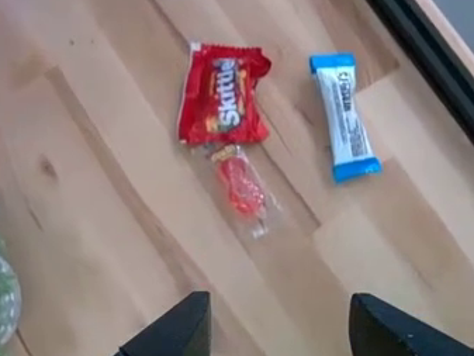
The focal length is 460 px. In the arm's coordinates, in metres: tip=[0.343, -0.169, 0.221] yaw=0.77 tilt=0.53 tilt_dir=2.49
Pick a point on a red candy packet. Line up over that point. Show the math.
Red candy packet: pixel (228, 68)
Where the gripper would land: (291, 316)
Offset right in the picture ≈ -0.043 m
Offset up in the picture ≈ 0.178 m
Picture right, in the arm's axes = (cos(yaw), sin(yaw)) = (cos(0.77), sin(0.77)) = (0.718, 0.696)
Picture up, in the arm's axes = (-sin(yaw), cos(yaw)) = (-0.696, 0.718)
Move = offset right × picture right + offset up × picture up = -0.043 × (0.718, 0.696) + 0.178 × (-0.696, 0.718) = (-0.155, 0.098) m
Goal = tip + move = (0.343, -0.169) + (-0.155, 0.098) = (0.188, -0.071) m
Length of the move = √((-0.155)² + 0.098²) = 0.183 m
Already lined up (within 0.02 m)? 0.183 ≥ 0.02, so no
